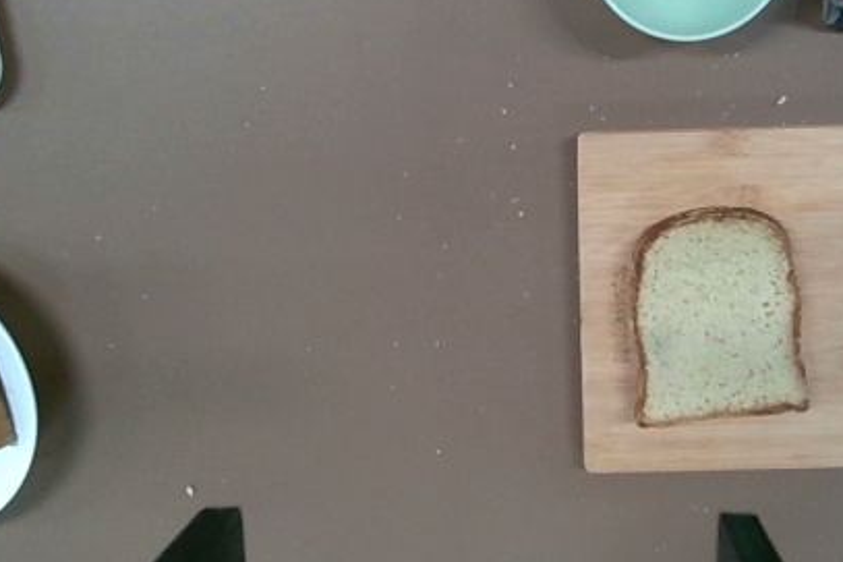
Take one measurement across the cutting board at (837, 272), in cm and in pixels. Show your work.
Actual size ≈ 23.8 cm
Opposite edges: (834, 127), (842, 465)
Apparent size = √((842 − 834)² + (465 − 127)²) = 338 px
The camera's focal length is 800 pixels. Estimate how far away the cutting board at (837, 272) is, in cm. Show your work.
Distance = focal length × actual size / apparent size = 800 × 23.8 / 338 = 56.3 cm
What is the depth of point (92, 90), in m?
0.525
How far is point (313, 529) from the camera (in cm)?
59.7
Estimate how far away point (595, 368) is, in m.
0.552
